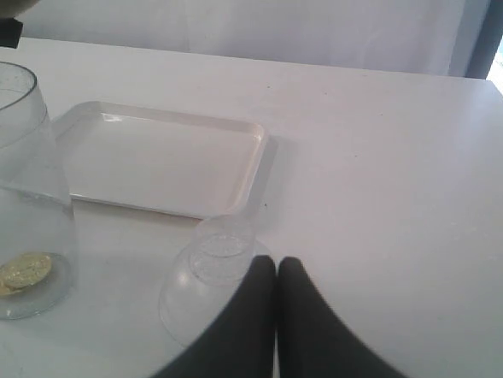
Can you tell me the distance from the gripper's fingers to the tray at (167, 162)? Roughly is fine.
Roughly 36 centimeters
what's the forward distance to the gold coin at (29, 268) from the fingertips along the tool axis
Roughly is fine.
Roughly 15 centimeters
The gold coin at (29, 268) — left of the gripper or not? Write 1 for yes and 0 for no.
1
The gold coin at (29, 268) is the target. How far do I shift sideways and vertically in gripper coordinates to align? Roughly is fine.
Left: 16 centimeters; down: 8 centimeters
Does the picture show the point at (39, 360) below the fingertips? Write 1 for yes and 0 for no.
1
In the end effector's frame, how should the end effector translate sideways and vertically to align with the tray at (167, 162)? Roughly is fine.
Left: 11 centimeters; down: 6 centimeters
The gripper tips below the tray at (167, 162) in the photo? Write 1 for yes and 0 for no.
1
